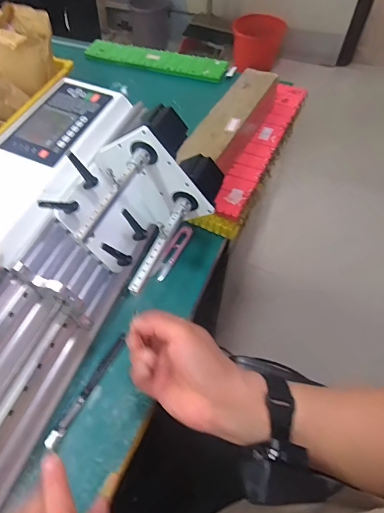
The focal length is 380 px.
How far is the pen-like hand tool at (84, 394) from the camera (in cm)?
46.0
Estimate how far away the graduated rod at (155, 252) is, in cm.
44.3
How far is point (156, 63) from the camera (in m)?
0.901
